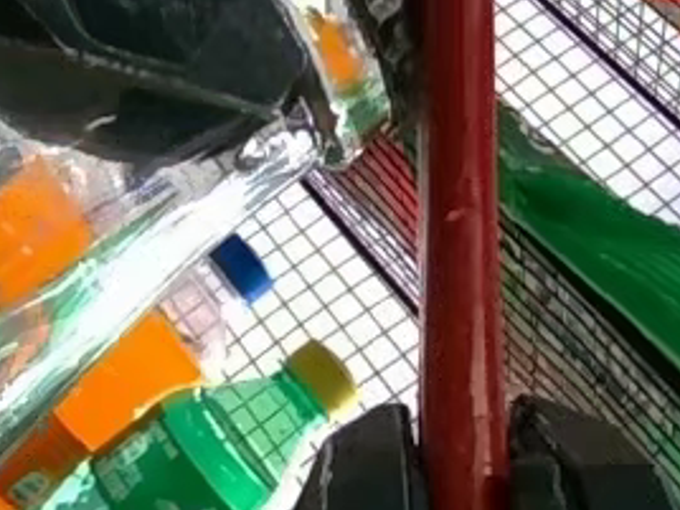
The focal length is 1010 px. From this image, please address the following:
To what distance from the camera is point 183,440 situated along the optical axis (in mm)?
326

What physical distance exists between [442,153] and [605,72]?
1.218 feet

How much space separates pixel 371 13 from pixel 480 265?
0.037 metres

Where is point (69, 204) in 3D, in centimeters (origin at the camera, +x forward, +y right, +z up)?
(9.9, -2.7, 0.5)

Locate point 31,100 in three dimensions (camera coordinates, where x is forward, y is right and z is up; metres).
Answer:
(0.085, -0.026, 0.013)

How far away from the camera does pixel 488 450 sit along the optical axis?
0.084m

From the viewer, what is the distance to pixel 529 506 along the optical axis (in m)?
0.077

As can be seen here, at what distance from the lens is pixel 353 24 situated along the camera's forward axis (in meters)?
0.111

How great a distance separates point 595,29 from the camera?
1.443 ft

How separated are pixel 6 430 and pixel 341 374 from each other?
0.836ft

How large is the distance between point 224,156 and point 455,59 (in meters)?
0.025

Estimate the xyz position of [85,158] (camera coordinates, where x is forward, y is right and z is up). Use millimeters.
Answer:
(98, -25, 9)

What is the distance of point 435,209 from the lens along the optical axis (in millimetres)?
93

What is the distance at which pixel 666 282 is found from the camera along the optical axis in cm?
17.5

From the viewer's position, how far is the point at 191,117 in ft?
0.306

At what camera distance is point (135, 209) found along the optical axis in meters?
0.104
